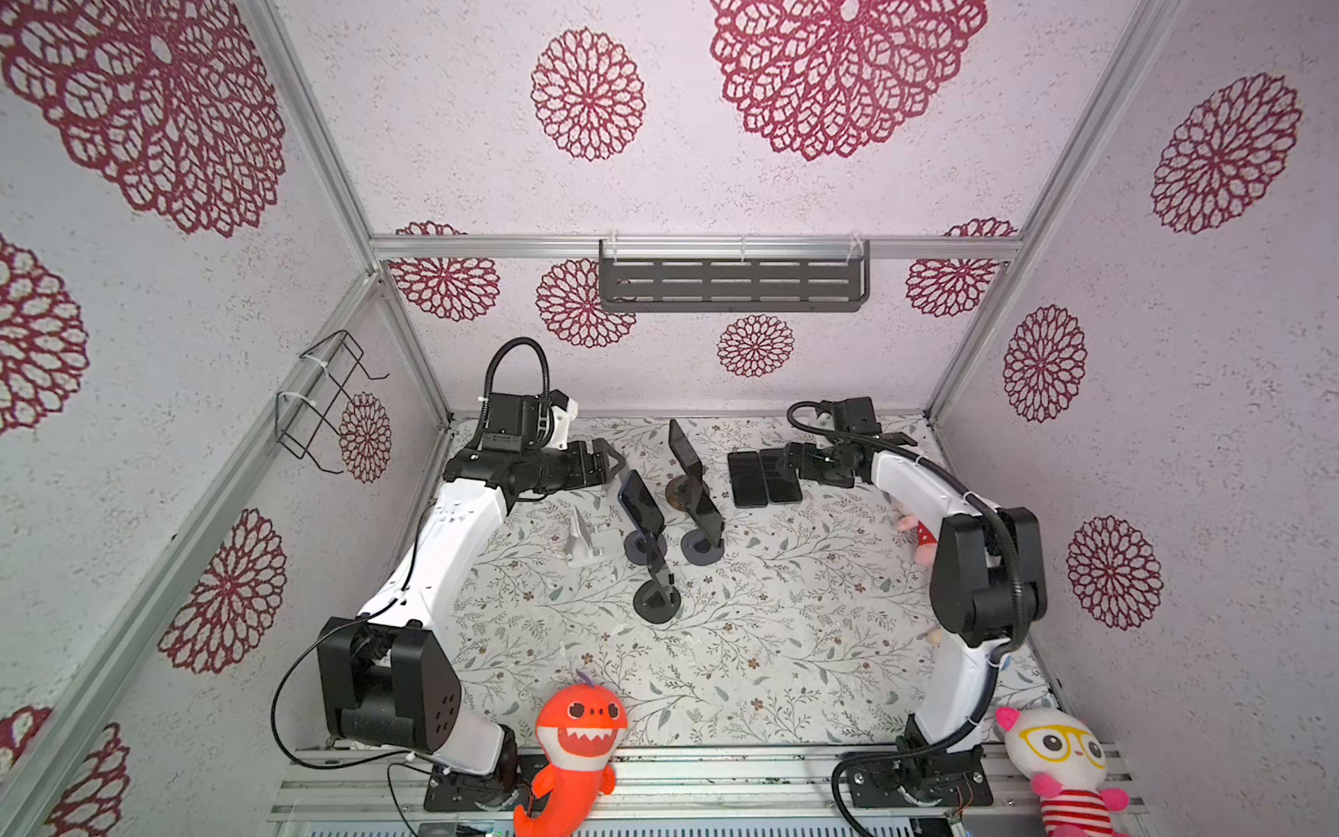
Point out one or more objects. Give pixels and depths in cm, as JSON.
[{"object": "teal green phone", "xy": [748, 486], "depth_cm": 110.0}, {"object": "grey stand front", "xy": [655, 601], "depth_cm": 90.3}]
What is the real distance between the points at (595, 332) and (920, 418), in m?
0.79
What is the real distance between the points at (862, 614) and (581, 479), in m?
0.56
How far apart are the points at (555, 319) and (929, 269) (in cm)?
75.2
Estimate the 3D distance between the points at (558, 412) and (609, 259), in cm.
36.2
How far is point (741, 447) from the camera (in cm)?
118.1
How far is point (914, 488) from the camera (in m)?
0.63
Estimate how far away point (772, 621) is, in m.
0.92
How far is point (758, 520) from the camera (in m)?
1.05
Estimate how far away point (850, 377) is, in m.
1.23
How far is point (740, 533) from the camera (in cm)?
103.7
